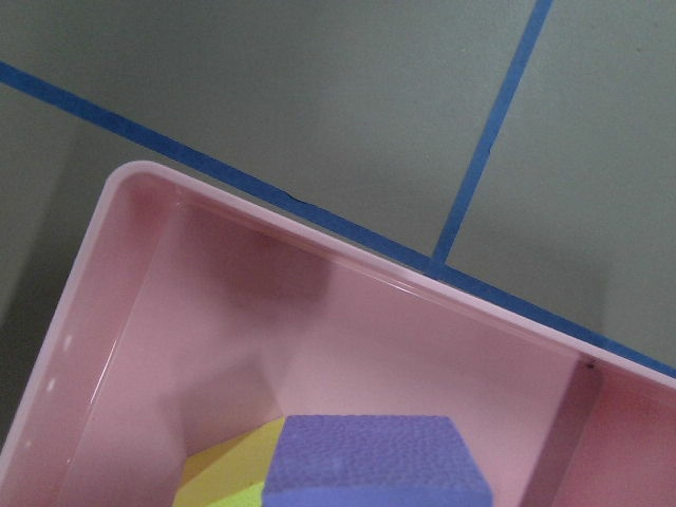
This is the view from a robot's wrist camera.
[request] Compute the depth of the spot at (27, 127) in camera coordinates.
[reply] 0.263 meters
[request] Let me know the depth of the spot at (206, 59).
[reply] 0.275 meters
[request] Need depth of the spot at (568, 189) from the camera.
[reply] 0.320 meters
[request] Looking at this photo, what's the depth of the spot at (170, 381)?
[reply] 0.284 meters
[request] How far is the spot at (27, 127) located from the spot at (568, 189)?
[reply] 0.324 meters
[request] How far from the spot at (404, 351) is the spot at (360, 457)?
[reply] 0.185 meters
